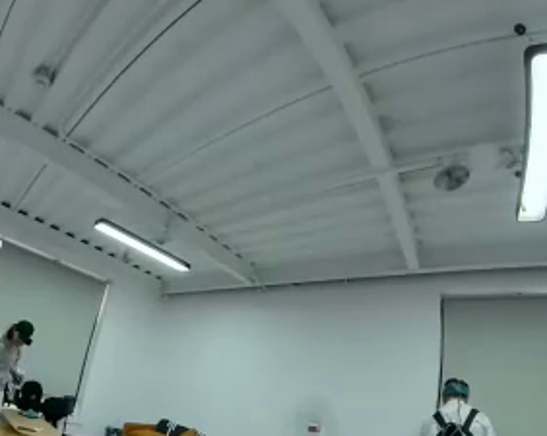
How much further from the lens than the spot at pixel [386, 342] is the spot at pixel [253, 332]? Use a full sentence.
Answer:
The spot at pixel [253, 332] is farther from the camera than the spot at pixel [386, 342] by 0.80 m.
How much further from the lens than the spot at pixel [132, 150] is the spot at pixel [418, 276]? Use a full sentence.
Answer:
The spot at pixel [418, 276] is farther from the camera than the spot at pixel [132, 150] by 0.95 m.
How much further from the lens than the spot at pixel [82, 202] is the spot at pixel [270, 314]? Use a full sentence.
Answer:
The spot at pixel [270, 314] is farther from the camera than the spot at pixel [82, 202] by 0.81 m.
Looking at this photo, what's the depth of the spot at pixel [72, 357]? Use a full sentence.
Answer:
The camera sees the spot at pixel [72, 357] at a depth of 3.33 m.
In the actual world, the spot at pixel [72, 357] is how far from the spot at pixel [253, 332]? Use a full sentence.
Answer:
The distance separating the spot at pixel [72, 357] and the spot at pixel [253, 332] is roughly 2.82 m.
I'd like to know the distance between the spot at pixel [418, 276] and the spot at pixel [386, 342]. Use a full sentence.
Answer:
The spot at pixel [418, 276] and the spot at pixel [386, 342] are 0.78 m apart.
